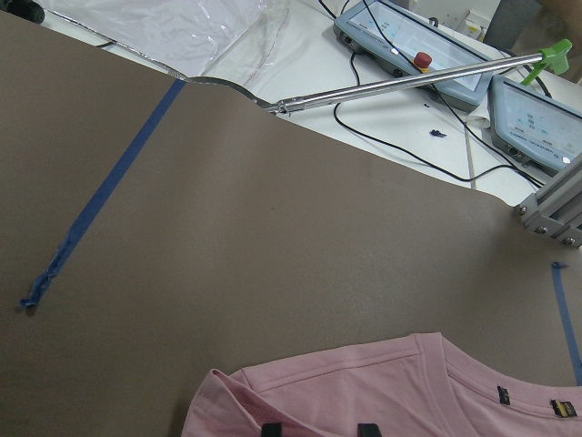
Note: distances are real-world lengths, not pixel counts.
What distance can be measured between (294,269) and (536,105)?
0.727m

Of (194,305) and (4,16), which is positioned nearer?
(194,305)

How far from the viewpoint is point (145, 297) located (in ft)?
0.887

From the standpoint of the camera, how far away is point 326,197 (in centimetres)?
37.5

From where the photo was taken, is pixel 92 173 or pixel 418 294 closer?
pixel 92 173

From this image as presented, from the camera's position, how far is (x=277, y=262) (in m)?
0.318

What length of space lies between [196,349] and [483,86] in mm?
739

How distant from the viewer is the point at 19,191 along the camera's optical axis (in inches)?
11.36

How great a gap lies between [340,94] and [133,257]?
42.0 centimetres

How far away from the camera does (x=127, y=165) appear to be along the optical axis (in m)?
0.330

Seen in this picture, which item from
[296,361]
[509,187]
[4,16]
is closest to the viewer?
[296,361]

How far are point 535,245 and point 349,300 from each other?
0.227 metres

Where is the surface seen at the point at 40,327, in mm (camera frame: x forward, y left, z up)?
(241, 143, -61)

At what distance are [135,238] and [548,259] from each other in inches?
15.06

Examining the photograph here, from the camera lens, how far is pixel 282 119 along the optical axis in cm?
42.1

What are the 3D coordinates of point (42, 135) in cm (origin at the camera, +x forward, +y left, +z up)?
(32.2, 19.0, 6.5)

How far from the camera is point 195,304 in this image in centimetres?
27.8

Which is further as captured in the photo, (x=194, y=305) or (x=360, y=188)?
(x=360, y=188)

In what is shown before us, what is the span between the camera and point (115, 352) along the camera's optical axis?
0.804 feet

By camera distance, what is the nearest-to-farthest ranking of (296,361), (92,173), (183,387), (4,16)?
(183,387), (296,361), (92,173), (4,16)

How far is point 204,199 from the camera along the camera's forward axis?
332mm

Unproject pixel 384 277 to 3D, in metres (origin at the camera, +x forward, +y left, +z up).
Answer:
(0.340, -0.075, -0.045)

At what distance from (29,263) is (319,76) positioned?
1.782ft
